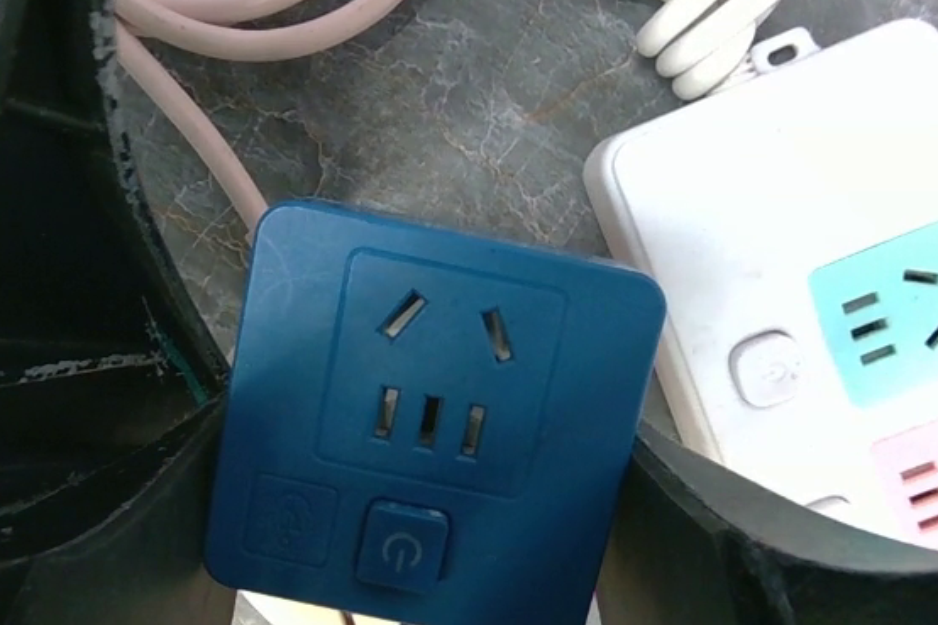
I need the width of the blue cube plug. Give it in m. A rough figure will do. Answer in JSON. -> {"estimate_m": 0.06}
What's the z-distance of the blue cube plug from the camera (m)? A rough figure will do. Answer in JSON. -> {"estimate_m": 0.10}
Kindly provide the distance between the blue cube plug seen at (439, 368) and the white power strip seen at (811, 249). Give it in m. A rough figure will do. Answer in JSON. -> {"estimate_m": 0.10}
